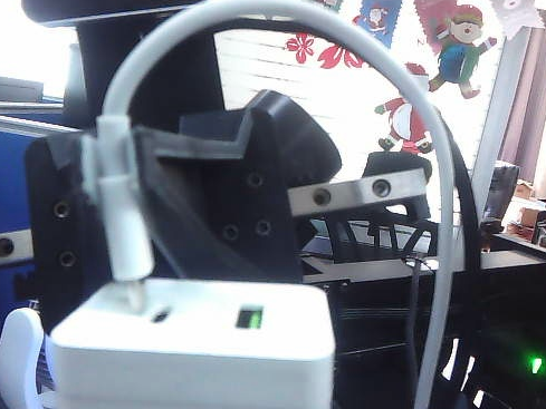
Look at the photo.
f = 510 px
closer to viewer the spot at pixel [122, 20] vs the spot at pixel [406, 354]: the spot at pixel [122, 20]
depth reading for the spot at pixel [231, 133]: 16 cm
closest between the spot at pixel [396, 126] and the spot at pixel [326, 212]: the spot at pixel [326, 212]
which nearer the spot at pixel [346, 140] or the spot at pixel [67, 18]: the spot at pixel [67, 18]
